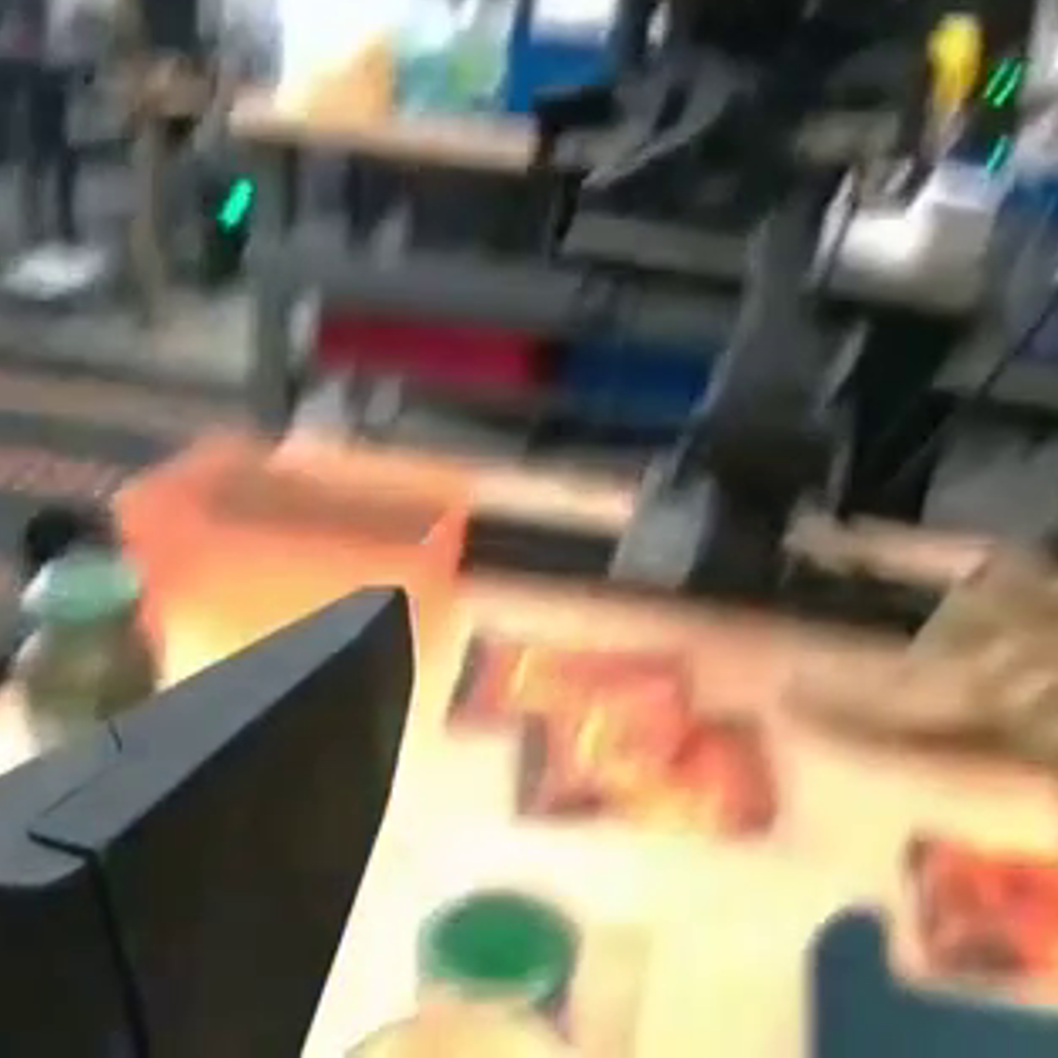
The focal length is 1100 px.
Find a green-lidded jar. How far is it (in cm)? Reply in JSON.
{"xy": [82, 667], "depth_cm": 43.7}
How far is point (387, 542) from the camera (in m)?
0.725
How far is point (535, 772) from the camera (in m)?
0.536
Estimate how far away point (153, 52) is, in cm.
451.2
